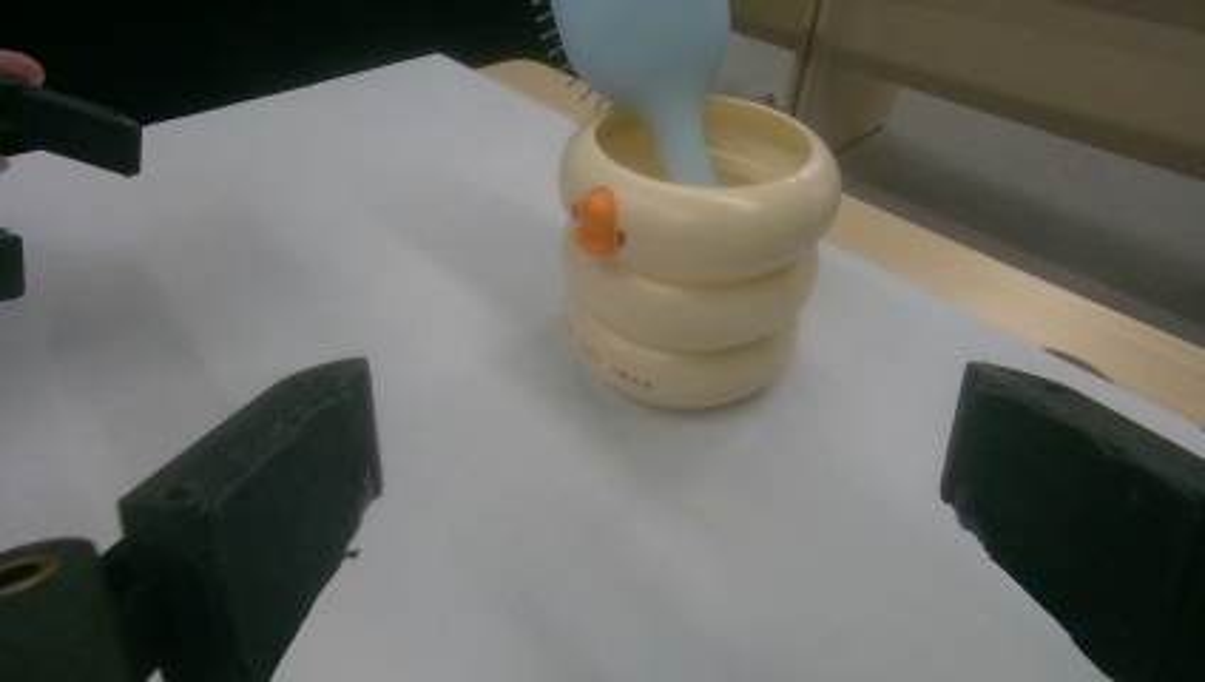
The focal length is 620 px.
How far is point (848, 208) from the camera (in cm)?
41.7
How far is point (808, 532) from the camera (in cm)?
21.6
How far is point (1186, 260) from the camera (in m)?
1.589
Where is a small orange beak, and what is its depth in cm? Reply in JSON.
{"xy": [598, 220], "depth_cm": 20.0}
